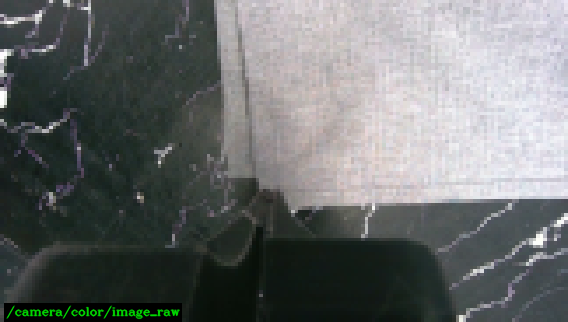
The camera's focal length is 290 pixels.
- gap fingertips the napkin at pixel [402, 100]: 0.083 m
